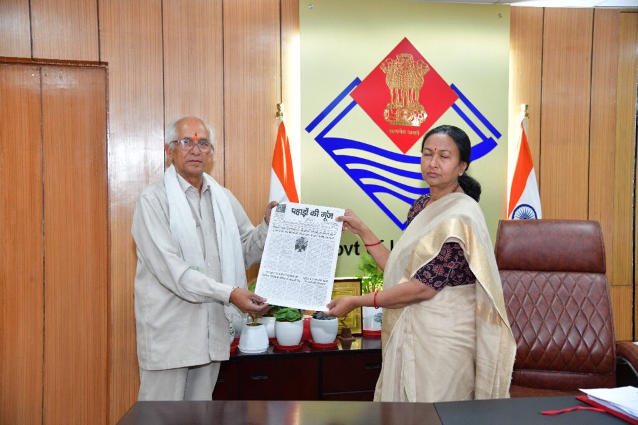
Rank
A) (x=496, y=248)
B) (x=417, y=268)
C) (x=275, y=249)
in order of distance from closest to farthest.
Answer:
(x=417, y=268)
(x=275, y=249)
(x=496, y=248)

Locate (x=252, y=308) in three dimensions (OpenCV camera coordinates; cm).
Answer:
(-28, 41, 219)

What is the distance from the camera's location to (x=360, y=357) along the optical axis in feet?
9.43

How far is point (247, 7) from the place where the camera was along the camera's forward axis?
3.16 metres

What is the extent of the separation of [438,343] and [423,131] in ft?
5.82

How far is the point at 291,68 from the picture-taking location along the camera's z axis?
10.6 feet

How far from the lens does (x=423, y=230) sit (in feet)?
6.62

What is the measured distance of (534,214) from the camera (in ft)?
11.1

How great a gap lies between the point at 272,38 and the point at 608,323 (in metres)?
2.48

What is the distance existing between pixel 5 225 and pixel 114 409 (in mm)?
1276

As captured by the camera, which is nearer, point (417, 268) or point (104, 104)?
point (417, 268)

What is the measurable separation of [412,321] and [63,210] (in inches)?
88.7

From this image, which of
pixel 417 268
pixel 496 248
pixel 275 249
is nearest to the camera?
pixel 417 268

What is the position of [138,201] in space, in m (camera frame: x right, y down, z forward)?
(-0.82, -0.05, 2.34)

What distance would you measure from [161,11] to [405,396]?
2.52 m

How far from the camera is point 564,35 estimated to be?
3.48 m

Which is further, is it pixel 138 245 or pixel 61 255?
pixel 61 255

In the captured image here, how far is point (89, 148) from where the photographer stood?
3133 millimetres

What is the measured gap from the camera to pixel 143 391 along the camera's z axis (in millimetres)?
2291

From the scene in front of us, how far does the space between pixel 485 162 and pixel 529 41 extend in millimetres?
876

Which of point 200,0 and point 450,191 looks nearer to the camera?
point 450,191

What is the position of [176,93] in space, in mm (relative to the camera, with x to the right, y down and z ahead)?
(-858, -712, 3088)

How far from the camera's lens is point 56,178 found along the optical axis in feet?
10.2
